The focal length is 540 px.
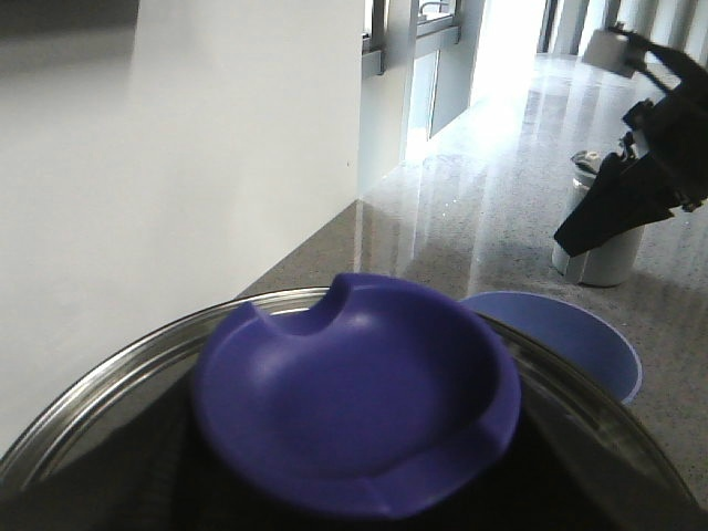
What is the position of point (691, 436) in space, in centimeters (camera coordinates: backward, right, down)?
(-42.6, 26.1, 14.9)

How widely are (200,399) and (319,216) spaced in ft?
2.04

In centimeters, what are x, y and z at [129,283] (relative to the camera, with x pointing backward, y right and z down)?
(-42.3, -17.3, 3.1)

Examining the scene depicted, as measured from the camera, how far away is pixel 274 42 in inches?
20.99

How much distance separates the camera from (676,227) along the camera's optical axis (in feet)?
2.52

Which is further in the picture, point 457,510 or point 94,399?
point 94,399

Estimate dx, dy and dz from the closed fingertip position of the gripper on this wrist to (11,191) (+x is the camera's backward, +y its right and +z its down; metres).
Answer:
(-0.204, -0.199, -0.063)

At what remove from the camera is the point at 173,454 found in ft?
0.33

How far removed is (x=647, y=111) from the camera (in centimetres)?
35.4

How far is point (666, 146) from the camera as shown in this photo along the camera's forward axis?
341 millimetres

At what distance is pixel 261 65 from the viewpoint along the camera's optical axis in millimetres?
520

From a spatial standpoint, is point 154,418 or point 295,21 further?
point 295,21

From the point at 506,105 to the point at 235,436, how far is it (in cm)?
139.0

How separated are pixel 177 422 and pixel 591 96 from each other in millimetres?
1623

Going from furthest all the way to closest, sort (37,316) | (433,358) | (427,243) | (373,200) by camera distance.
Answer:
(373,200)
(427,243)
(37,316)
(433,358)

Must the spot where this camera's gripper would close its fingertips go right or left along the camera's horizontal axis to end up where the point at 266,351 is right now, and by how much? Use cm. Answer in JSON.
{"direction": "left", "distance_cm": 1.8}

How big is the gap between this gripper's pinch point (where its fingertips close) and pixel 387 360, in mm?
11

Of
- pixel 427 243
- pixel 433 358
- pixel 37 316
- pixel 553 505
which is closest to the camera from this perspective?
pixel 553 505

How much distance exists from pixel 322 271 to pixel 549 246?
0.30m

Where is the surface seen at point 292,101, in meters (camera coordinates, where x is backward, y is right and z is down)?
(-0.587, -0.067, -0.153)

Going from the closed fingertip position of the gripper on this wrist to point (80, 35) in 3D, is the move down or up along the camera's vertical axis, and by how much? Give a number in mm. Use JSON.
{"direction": "up", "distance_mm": 161}

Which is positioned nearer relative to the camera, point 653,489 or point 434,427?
point 653,489

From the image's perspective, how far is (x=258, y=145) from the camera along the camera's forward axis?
545mm

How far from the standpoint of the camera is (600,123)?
1255 mm

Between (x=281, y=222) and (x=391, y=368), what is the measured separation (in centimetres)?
52.0

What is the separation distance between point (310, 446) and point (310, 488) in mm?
14

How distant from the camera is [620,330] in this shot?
54.8 cm
